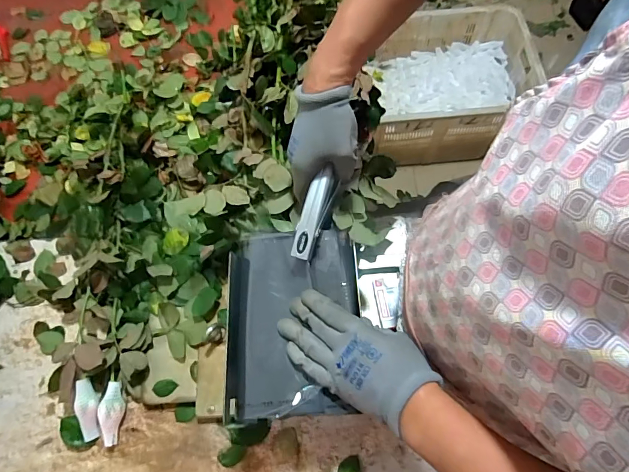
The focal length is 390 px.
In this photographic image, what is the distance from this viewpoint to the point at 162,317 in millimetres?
600

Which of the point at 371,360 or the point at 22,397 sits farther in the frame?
the point at 22,397

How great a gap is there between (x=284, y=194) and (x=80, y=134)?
19.42 inches

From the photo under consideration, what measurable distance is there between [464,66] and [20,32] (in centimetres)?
142.1

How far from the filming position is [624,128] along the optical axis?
0.189 metres

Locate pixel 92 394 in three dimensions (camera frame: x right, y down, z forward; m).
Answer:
(-0.312, 0.223, 0.558)

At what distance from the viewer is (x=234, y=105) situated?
0.604 metres

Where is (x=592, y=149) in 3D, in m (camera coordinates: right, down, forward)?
(0.145, -0.045, 0.202)

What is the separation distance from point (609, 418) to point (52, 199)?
80.8 cm

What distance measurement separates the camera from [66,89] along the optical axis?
2.616ft

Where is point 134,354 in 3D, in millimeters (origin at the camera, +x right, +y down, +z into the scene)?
(-262, 173, 576)

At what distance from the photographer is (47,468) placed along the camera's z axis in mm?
554

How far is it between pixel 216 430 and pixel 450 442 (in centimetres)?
35.4

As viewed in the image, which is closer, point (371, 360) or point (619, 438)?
point (619, 438)

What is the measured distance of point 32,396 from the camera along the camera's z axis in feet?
1.946

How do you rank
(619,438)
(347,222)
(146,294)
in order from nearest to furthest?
(619,438)
(347,222)
(146,294)

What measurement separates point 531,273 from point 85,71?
0.923 m

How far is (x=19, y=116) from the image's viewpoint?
2.603 ft

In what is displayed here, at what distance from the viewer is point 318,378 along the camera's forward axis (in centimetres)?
41.3

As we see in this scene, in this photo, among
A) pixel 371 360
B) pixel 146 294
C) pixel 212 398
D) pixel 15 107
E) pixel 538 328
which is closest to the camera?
pixel 538 328

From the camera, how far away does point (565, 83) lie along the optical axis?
0.782 feet

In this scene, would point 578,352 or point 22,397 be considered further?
point 22,397

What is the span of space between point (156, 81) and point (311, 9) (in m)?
0.375
